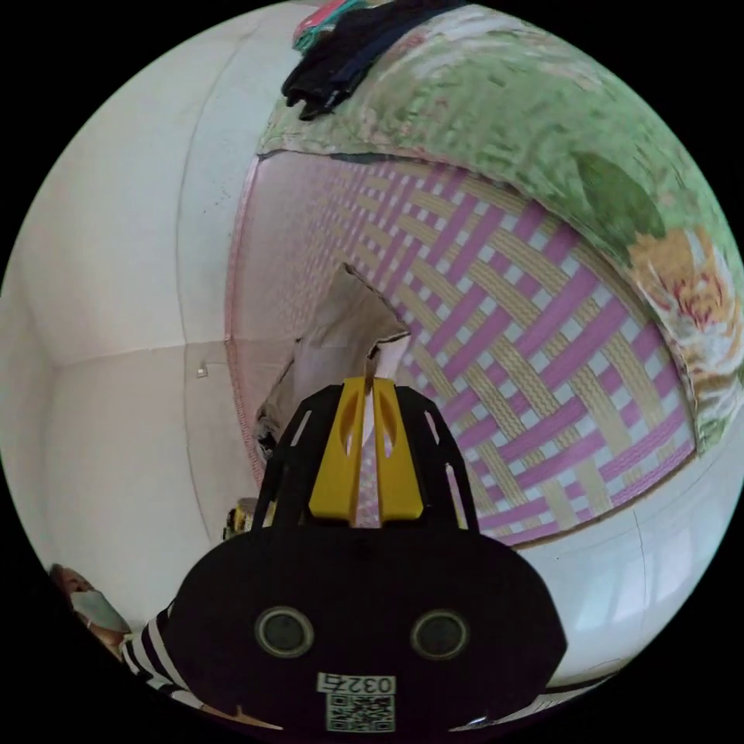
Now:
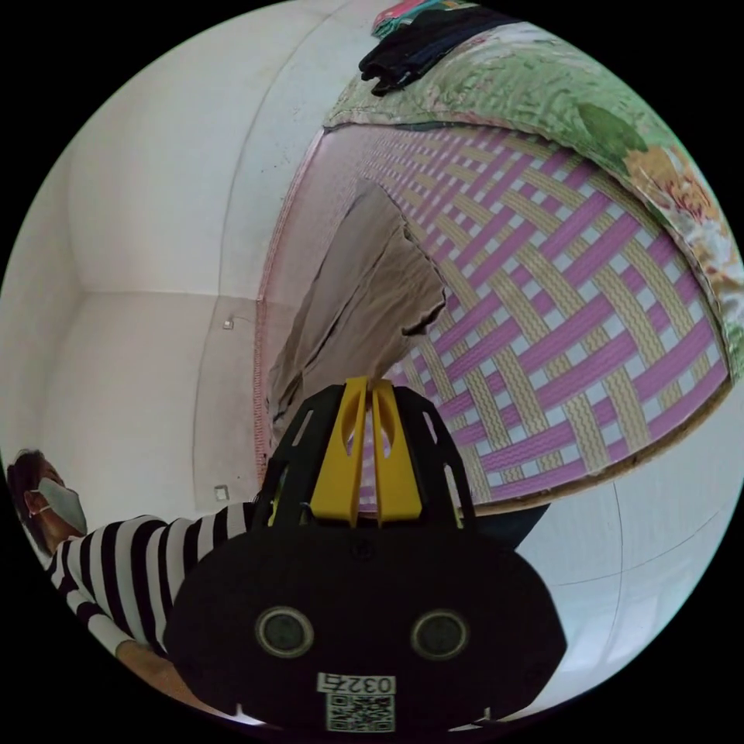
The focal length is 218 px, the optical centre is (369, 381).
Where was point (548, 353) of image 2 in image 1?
[522, 446]
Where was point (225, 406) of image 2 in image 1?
[219, 455]
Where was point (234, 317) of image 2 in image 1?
[206, 363]
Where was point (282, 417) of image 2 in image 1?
hidden
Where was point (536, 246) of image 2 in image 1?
[510, 338]
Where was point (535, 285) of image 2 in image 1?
[509, 383]
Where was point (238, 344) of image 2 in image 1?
[216, 389]
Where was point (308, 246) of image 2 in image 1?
[266, 291]
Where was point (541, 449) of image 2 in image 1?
[521, 513]
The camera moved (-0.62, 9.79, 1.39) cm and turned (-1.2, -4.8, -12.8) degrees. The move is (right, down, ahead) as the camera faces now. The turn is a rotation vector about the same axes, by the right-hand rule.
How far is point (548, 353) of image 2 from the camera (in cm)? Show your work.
Same point in image 1: (522, 446)
Lens distortion: too large to triangulate
Depth ≈ 12.6 cm
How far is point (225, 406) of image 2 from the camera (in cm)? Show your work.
Same point in image 1: (219, 455)
Lens distortion: too large to triangulate
Depth ≈ 179.2 cm
